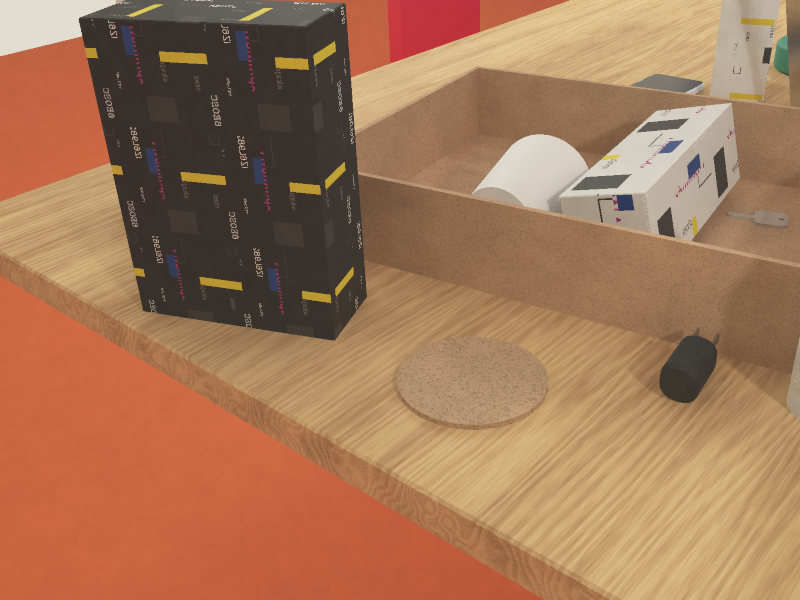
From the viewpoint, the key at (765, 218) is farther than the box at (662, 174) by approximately 110 millimetres.
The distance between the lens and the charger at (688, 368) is 528 millimetres.
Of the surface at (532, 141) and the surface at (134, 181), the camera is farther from the surface at (532, 141).
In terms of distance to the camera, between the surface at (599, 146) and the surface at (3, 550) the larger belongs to the surface at (3, 550).
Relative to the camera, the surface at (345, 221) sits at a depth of 609 millimetres.
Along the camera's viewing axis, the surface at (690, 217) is 683 millimetres out.
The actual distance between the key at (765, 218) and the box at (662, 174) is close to 163 millimetres.
